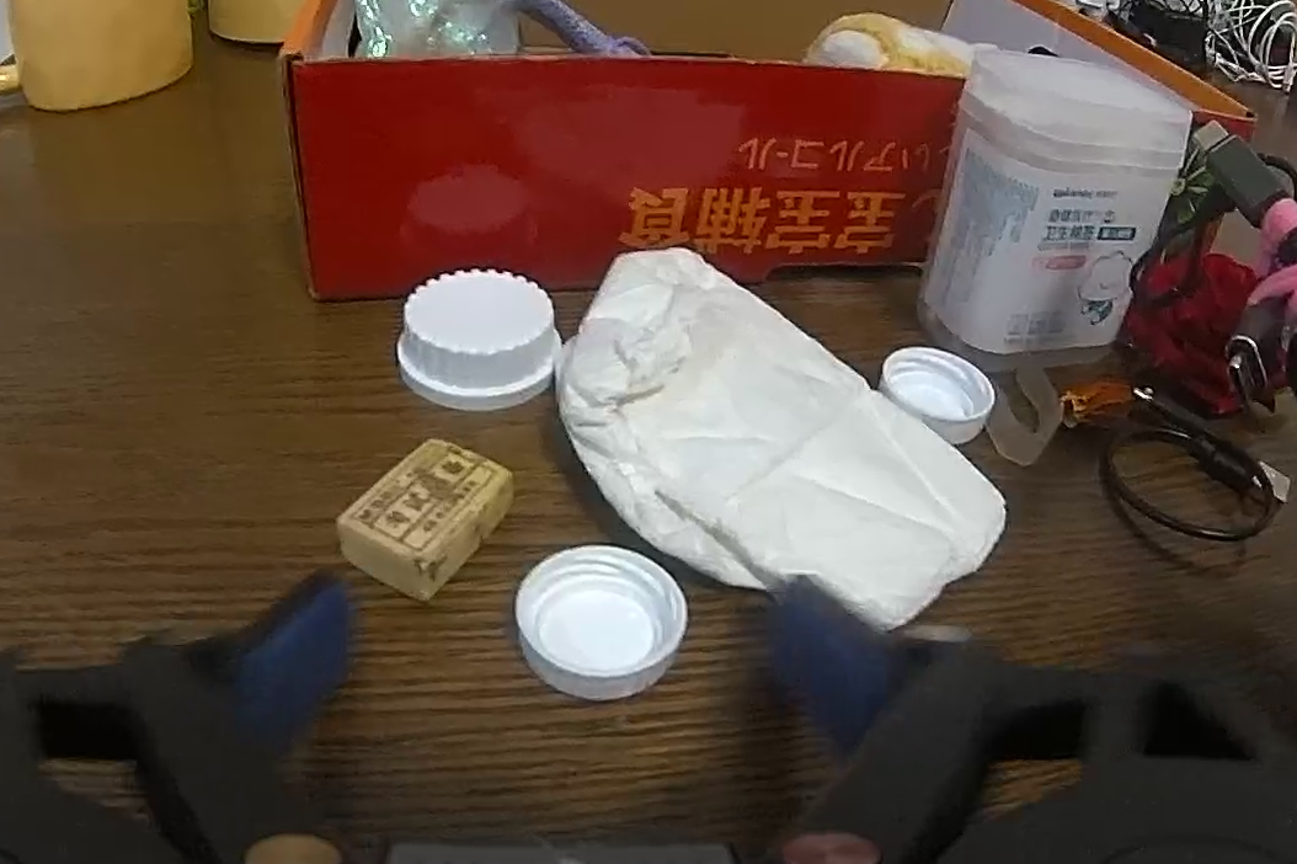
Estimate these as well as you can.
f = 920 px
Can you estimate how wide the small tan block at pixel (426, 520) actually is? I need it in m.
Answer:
0.033 m
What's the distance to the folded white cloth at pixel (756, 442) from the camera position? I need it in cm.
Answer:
18.6 cm
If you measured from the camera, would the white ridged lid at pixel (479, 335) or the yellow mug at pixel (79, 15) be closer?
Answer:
The white ridged lid
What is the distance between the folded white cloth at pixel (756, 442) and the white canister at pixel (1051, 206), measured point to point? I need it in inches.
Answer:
4.1 in
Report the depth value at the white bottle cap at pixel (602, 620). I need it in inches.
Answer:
6.2 in
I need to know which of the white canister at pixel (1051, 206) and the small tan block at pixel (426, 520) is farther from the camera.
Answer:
The white canister
